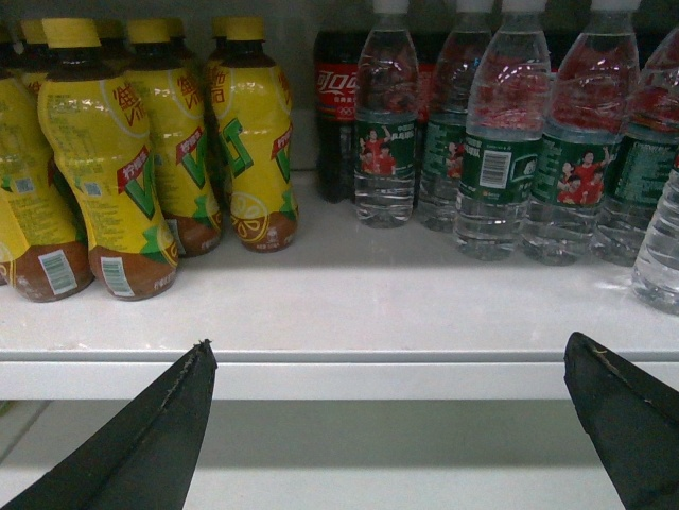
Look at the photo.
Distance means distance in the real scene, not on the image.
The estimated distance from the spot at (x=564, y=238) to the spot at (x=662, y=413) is 343 mm.
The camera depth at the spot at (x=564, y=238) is 382 mm.
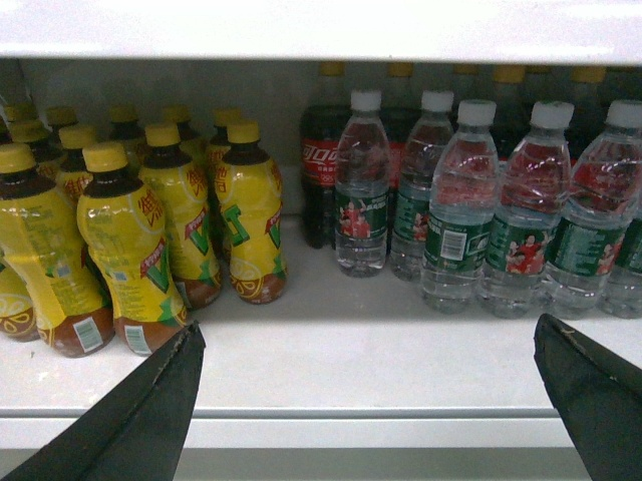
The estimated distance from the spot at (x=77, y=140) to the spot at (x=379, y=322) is 345 mm.
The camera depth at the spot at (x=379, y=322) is 441 mm.
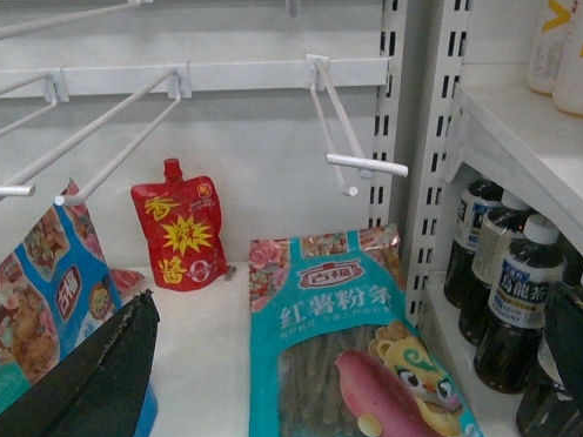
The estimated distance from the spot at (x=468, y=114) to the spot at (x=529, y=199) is 168 mm.
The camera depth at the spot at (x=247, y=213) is 621 mm.
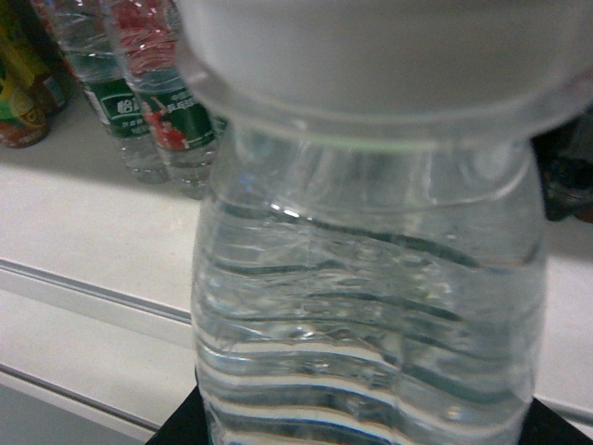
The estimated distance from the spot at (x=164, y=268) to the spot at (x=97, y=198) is 136 mm.
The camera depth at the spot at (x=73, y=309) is 323 mm.
